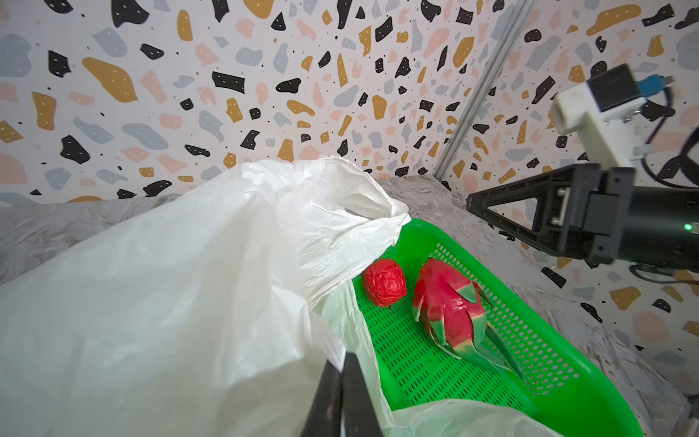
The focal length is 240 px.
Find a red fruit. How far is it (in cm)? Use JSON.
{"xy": [382, 278], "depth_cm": 37.6}
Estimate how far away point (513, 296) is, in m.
0.367
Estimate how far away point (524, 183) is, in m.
0.202
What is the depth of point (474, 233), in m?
0.654
